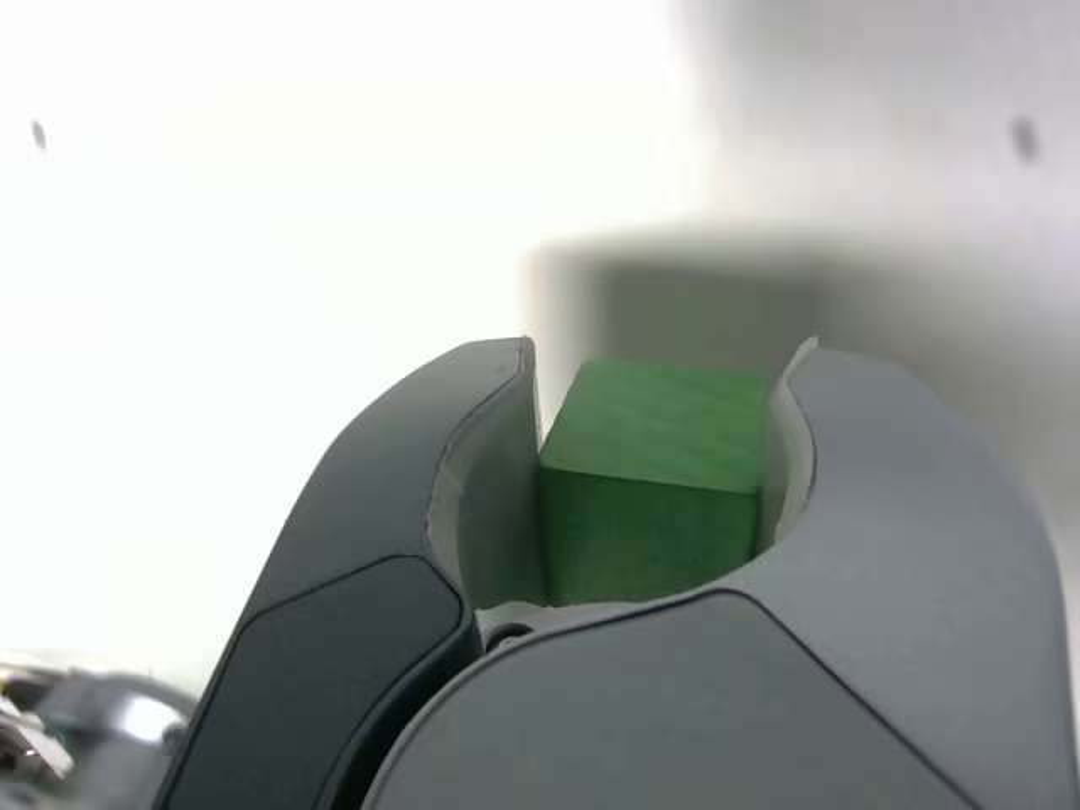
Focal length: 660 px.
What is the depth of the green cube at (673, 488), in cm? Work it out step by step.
Physical size ≈ 3.8 cm
Endpoints: (538, 480), (757, 493)
Size in pixels = sqrt((757 - 538)^2 + (493 - 480)^2) = 219 px
Distance from the camera = focal length * physical size / size in pixels = 660 * 3.8 / 219 = 11.5 cm
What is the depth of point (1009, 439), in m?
0.179
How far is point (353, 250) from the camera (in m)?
0.195
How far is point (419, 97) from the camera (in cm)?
16.6
